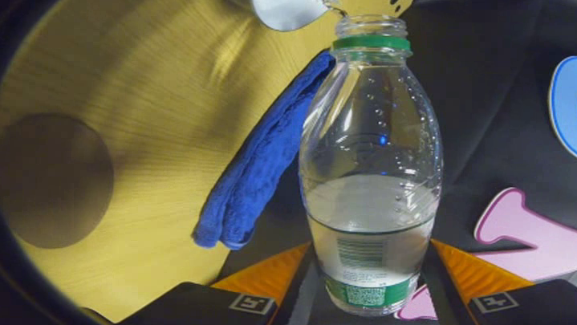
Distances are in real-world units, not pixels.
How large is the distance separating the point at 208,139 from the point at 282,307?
0.567 feet

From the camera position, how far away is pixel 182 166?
0.20 m

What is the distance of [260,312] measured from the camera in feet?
0.23

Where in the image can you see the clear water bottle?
(369, 176)

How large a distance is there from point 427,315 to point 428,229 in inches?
14.41

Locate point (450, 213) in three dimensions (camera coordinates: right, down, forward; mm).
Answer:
(250, 96, 315)

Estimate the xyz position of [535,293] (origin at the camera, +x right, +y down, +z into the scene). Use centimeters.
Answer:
(8.2, 5.8, 3.7)

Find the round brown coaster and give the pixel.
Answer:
[52, 180]

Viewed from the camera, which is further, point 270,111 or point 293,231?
point 293,231

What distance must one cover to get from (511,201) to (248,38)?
1.449ft

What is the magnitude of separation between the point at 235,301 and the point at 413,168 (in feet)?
0.30

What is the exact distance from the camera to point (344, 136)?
0.09 meters

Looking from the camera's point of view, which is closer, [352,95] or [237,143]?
[352,95]

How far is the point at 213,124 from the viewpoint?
0.21 metres

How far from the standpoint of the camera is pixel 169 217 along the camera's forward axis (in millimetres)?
204

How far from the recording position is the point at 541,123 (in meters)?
0.24

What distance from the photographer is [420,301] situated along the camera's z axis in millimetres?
298

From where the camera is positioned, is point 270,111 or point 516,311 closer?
point 516,311

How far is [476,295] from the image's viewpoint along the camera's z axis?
5.8 centimetres
